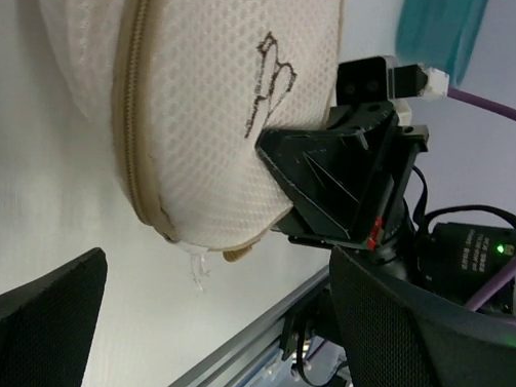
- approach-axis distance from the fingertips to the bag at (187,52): 3.6 cm
